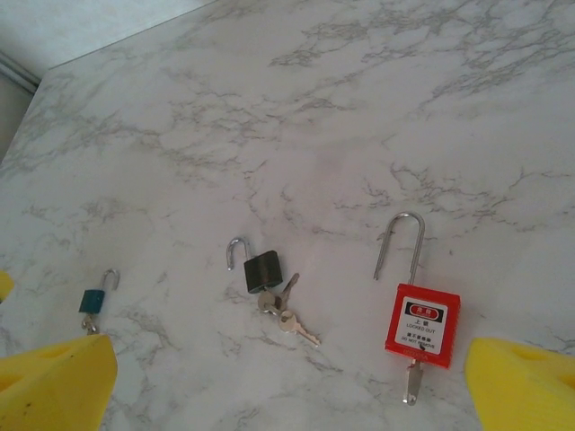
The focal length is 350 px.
In terms of depth, which comes first from the camera: the surface at 153,242 or the surface at 566,241?
Answer: surface at 566,241
Determine the distance from the surface at 210,150 to the surface at 566,241. [cm] Round it. Number only.
Answer: 33
What's the spatial distance between the surface at 153,242 and the surface at 358,161? [cm] Round it. Number only.
Answer: 23
How much distance separates the camera from the surface at 161,68? [cm] Round it. Number only.
Answer: 52
